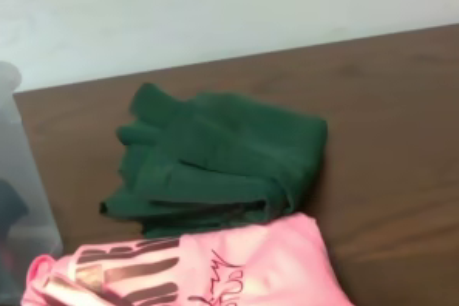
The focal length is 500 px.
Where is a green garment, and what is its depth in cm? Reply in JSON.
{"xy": [218, 169], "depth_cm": 33.0}
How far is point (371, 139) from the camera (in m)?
0.407
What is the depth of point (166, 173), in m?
0.326
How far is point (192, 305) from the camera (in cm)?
26.1
